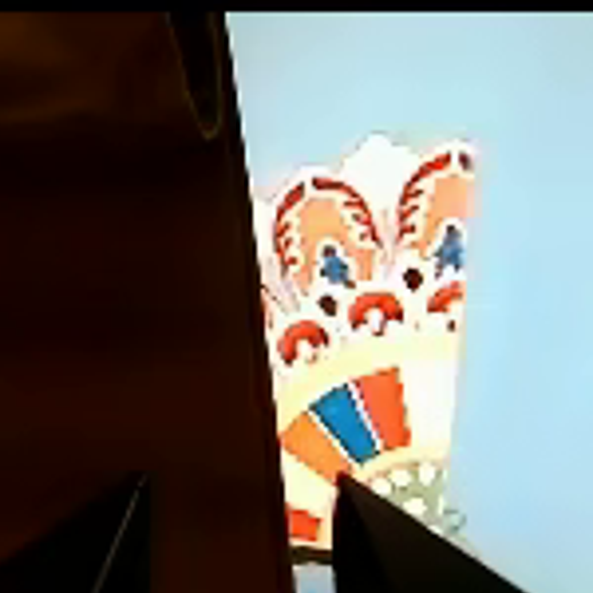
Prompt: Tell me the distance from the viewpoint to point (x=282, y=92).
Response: Roughly 377 millimeters.

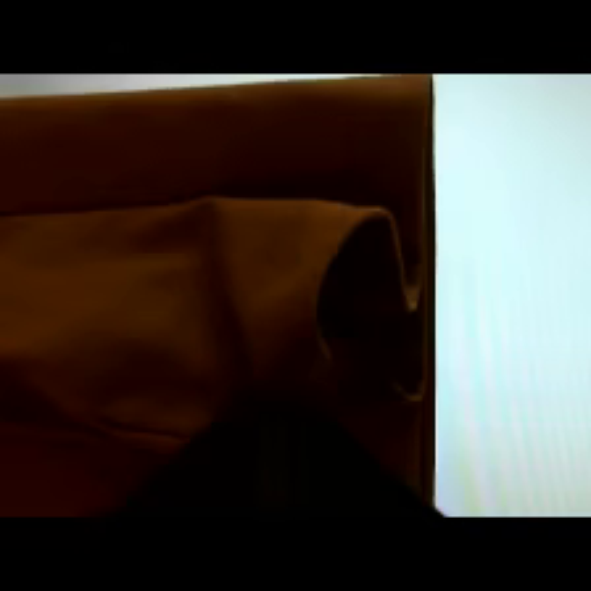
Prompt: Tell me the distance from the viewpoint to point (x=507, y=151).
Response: Roughly 223 millimeters.

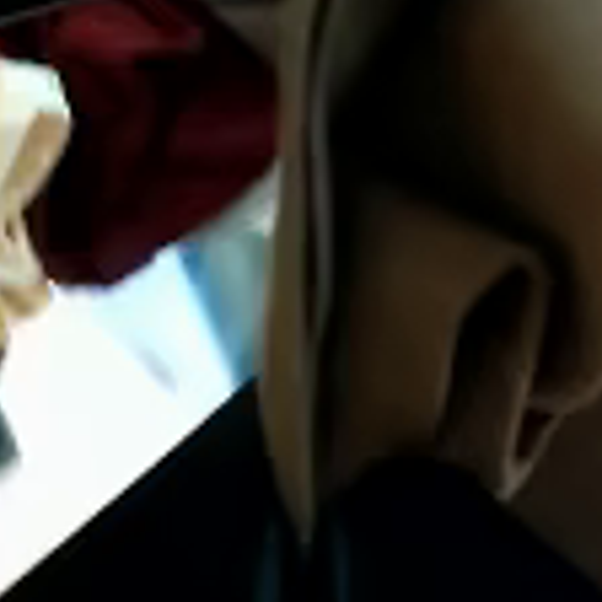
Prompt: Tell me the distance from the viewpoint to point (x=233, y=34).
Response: Roughly 634 millimeters.

